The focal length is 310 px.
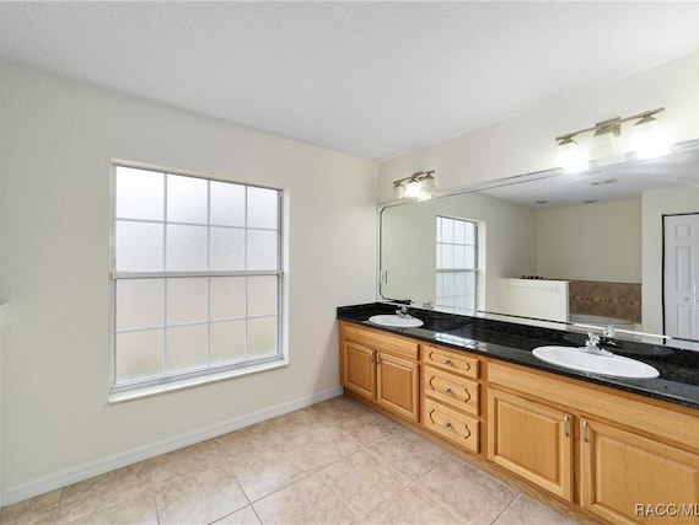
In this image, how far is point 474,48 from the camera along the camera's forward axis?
1563 mm

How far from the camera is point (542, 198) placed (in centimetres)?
225

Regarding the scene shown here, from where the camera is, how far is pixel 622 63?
170 cm

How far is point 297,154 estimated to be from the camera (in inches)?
107

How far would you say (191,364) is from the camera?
226 cm

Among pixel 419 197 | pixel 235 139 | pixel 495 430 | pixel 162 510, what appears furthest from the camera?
pixel 419 197

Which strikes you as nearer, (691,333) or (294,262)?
(691,333)

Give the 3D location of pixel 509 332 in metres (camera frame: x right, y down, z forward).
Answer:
(1.18, 0.52, 2.36)

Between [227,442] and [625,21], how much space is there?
3275mm

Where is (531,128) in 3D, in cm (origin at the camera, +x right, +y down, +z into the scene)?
(124, -92, 219)

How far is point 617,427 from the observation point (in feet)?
4.86

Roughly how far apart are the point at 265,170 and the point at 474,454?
2559 millimetres

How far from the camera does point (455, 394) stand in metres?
2.09

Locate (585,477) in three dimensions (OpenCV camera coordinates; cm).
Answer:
(114, 105, 156)

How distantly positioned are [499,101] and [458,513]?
8.04 ft

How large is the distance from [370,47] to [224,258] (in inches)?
69.6

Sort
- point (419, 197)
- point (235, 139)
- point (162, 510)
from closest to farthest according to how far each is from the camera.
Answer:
point (162, 510), point (235, 139), point (419, 197)

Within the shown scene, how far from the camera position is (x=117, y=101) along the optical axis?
187cm

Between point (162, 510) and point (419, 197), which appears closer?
point (162, 510)

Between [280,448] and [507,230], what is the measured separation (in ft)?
7.69

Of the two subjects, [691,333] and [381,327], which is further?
[381,327]

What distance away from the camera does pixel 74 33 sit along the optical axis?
1.38 metres

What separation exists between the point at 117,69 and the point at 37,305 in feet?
4.61
